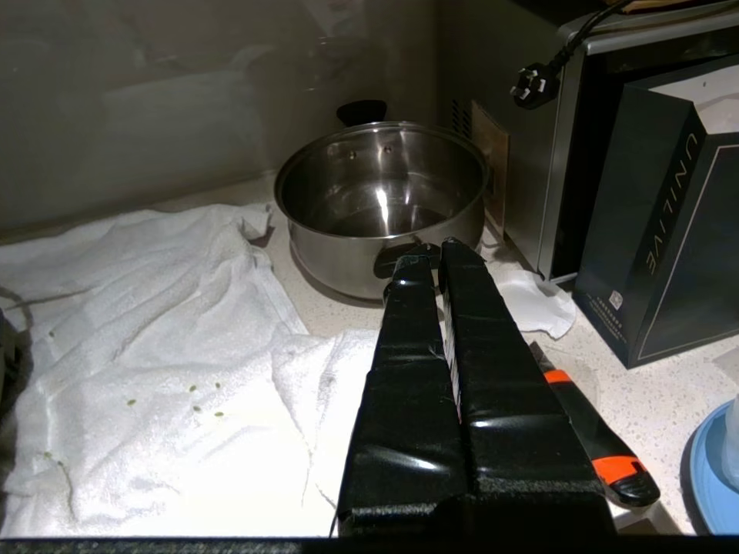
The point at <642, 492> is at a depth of 38 cm.
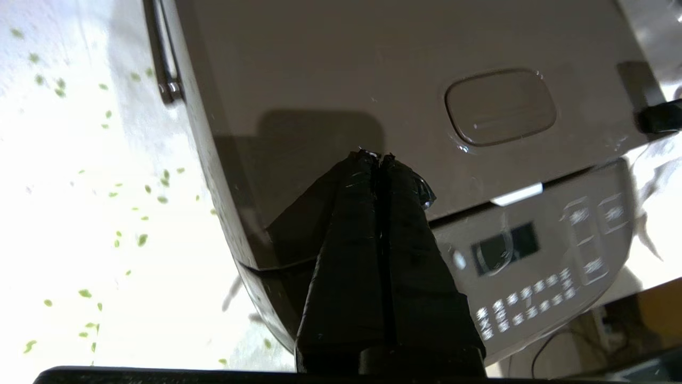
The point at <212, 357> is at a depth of 30 cm.
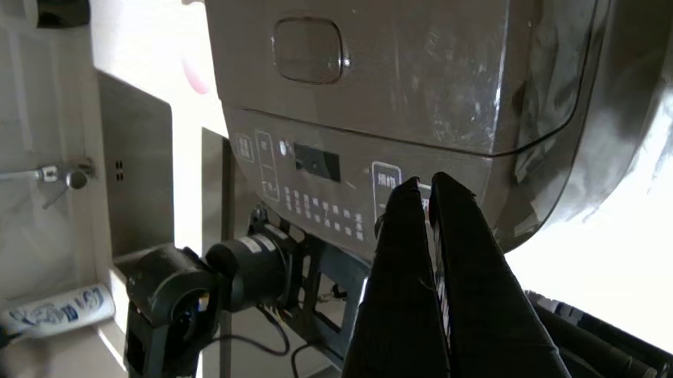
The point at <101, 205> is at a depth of 133 cm.
